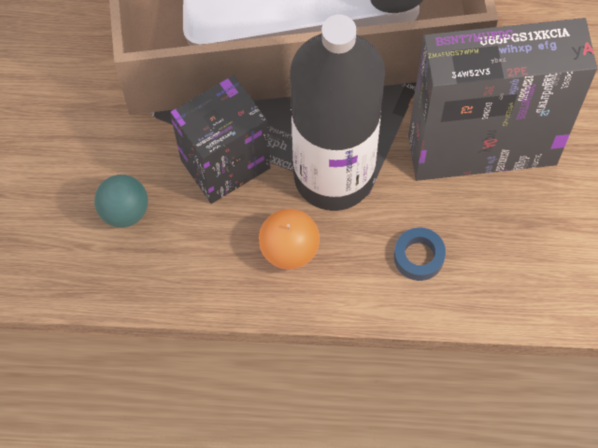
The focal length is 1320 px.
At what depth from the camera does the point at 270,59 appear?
1.392 m

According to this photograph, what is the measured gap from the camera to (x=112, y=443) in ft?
6.423

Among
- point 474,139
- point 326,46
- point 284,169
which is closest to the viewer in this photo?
point 326,46

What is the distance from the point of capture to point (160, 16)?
151.3 cm

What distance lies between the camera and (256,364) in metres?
2.000

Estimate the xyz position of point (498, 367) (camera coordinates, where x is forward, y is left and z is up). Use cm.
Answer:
(199.5, -30.1, -21.7)

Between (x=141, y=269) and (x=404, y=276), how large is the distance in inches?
10.96

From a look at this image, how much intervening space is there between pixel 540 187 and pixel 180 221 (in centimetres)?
39.1

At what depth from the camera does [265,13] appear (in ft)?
4.825

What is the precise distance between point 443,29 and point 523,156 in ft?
0.529

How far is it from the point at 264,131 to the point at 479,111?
0.220m

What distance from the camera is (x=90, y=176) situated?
4.732 feet

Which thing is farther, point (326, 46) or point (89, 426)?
point (89, 426)

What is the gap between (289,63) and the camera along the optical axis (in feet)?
4.613

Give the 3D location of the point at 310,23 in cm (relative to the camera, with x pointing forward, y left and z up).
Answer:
(145.0, -1.3, 22.0)

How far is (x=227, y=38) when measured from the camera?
56.26 inches

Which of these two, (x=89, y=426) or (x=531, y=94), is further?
(x=89, y=426)

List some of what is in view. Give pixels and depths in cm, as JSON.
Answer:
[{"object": "box", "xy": [498, 97], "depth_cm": 126.8}]
